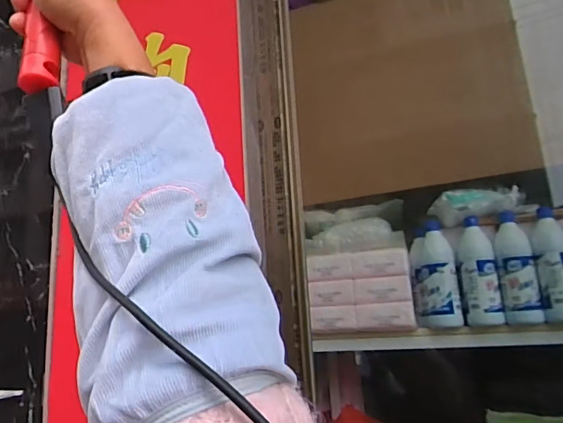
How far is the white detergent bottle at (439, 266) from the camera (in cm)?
100.3
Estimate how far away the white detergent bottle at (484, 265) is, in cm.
95.9
